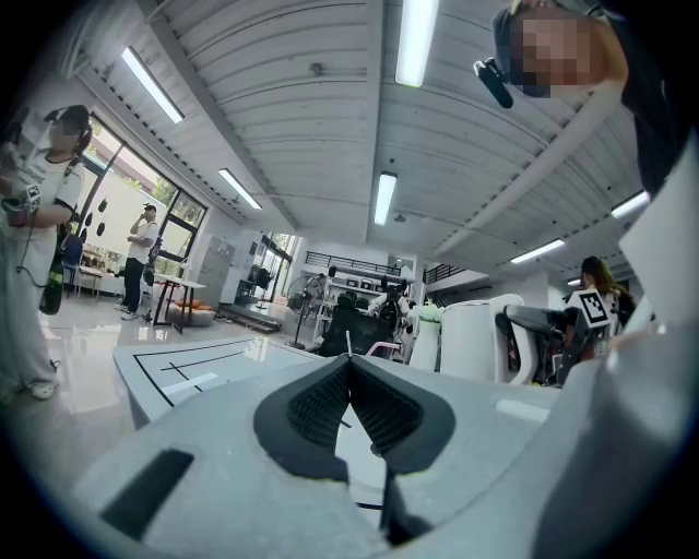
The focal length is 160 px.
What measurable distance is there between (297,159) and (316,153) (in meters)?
0.350

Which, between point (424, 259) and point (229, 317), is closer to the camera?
point (229, 317)

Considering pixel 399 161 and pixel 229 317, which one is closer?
pixel 399 161

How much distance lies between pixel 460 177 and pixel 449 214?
0.884m

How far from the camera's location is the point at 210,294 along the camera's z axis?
3345mm

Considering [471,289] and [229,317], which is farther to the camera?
[471,289]

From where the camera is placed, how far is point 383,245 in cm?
412.4

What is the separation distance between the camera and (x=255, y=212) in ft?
12.457

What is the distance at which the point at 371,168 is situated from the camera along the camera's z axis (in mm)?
1805

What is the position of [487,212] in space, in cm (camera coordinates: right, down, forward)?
(215.8, -98.8, 201.8)

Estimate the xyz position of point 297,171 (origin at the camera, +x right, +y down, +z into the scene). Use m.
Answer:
(-0.835, -1.688, 2.349)

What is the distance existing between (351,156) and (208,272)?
3.921 m

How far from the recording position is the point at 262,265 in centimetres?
441.2

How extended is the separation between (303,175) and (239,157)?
1.034m

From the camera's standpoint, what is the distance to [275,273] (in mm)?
4605

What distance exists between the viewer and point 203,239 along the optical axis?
10.196 feet

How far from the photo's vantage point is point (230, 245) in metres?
3.759
